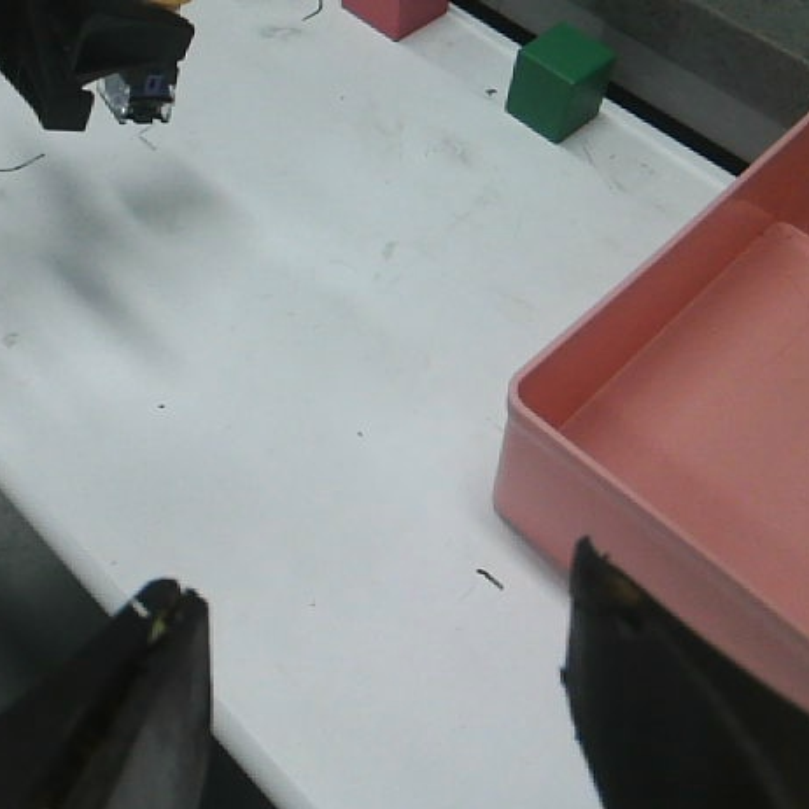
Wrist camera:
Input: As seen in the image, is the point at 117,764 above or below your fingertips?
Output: The point at 117,764 appears below the fingertips in the image.
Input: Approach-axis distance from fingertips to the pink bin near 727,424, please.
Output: About 341 millimeters, forward only.
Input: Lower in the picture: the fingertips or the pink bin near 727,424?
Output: The fingertips are lower in the picture.
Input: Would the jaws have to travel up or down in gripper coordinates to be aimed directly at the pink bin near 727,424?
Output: Move down.
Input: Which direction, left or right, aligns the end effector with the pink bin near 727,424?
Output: Right for the pink bin near 727,424.
